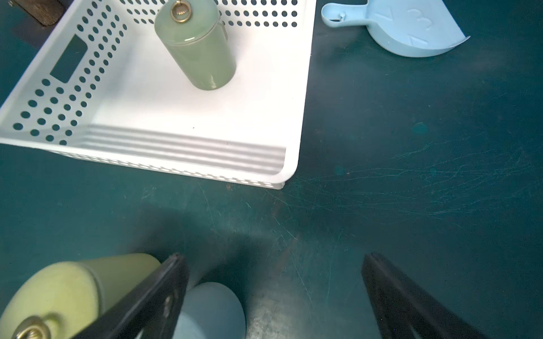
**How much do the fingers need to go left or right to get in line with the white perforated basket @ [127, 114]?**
0.233m left.

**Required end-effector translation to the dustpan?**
0.213m right, 0.130m up, 0.288m forward.

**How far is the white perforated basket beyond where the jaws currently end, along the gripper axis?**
About 0.233m.

